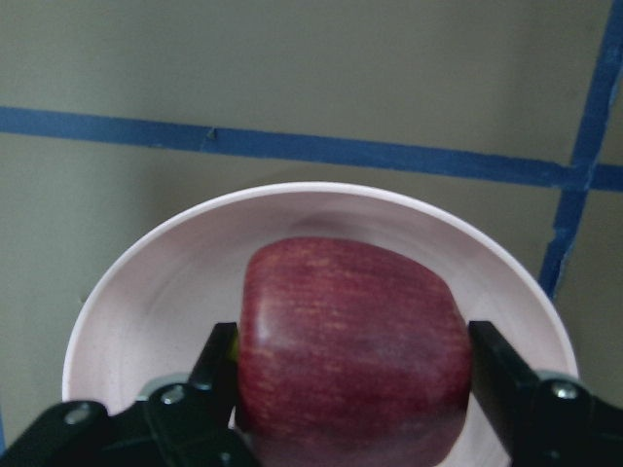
From the camera, how far is pixel (507, 233)? No need to be exact.
7 inches.
Give an estimate of the distance between pixel (381, 173) and pixel (507, 233). No need to be exact.
2 inches.
Tell me: pixel (297, 72) or pixel (333, 300), which is nearer the camera?
Pixel (333, 300).
What is the direct line distance between pixel (333, 300) and pixel (297, 72)? No need to be exact.
3 inches.
Distance, pixel (279, 413) to pixel (563, 204)? No need to be exact.
5 inches.
What's the depth to pixel (563, 204)? No need to be exact.
7 inches.
depth from camera for pixel (277, 171)
No need to be exact.
7 inches.
